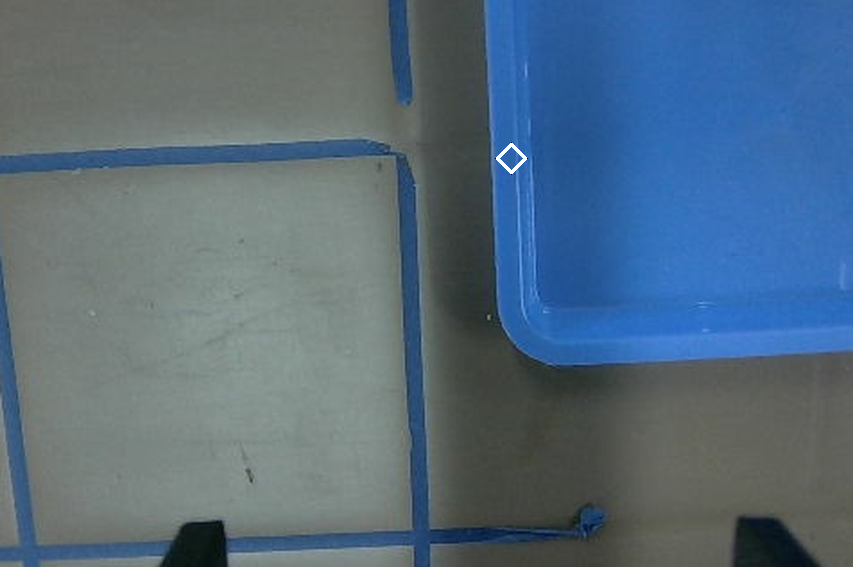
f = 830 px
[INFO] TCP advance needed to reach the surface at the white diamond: 11.3 inches
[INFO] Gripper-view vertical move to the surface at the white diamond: Up
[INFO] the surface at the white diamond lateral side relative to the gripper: Right
